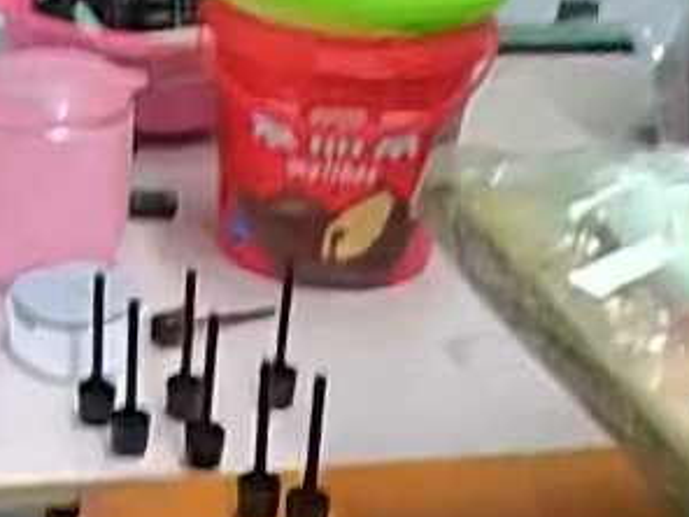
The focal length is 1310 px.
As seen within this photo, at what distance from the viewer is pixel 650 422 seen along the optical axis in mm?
300

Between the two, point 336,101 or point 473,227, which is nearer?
point 473,227

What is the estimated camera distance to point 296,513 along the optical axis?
44.4 centimetres

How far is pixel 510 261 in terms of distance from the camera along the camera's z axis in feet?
1.175

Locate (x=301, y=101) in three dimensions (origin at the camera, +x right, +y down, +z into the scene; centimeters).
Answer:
(-1.9, -6.7, 56.7)

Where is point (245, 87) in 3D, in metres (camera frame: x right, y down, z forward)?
(-0.042, -0.073, 0.559)

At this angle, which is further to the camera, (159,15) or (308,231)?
(159,15)

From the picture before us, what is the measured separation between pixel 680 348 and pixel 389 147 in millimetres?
288

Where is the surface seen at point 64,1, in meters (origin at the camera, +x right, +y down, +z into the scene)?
(-0.165, -0.152, 0.768)

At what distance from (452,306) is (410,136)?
3.05 inches

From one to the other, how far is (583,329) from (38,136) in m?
0.309

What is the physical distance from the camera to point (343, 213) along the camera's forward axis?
588mm

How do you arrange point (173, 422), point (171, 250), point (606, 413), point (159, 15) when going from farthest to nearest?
point (159, 15)
point (171, 250)
point (173, 422)
point (606, 413)

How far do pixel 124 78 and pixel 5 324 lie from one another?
0.420ft

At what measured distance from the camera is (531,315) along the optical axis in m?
0.342

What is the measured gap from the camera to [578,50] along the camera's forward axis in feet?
3.244

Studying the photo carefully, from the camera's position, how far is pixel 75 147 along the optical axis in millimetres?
555

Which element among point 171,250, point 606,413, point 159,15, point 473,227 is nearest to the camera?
point 606,413

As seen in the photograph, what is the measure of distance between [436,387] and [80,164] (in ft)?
0.605

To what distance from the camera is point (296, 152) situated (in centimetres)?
57.7

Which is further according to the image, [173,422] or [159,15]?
[159,15]

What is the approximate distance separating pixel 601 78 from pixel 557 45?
4.0 centimetres

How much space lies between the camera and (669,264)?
1.088 feet
